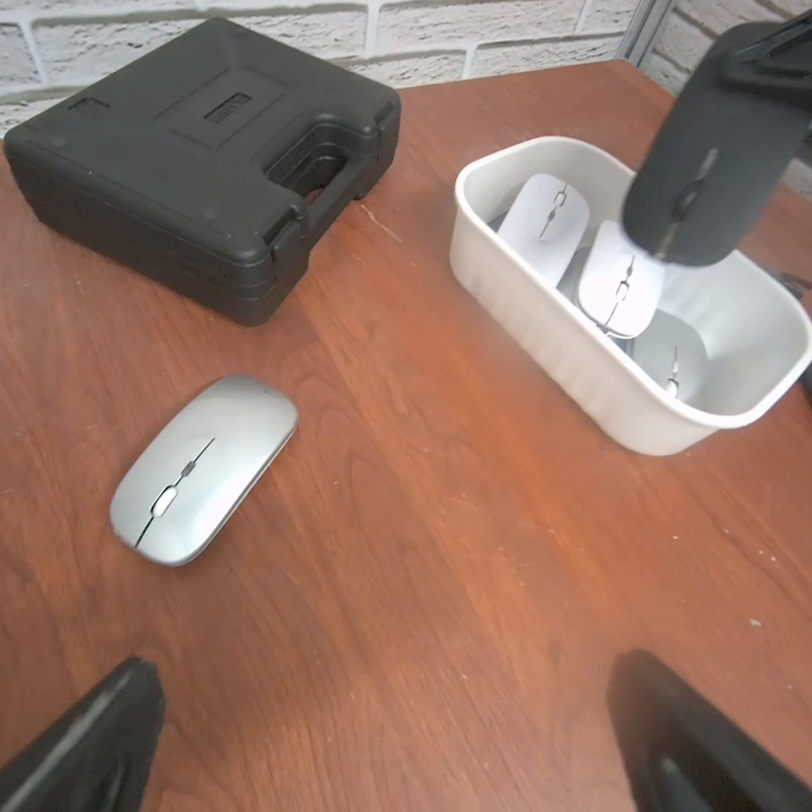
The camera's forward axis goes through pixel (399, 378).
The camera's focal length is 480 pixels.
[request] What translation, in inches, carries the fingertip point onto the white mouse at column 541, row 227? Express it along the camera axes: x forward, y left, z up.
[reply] 10.2, -4.3, 6.5
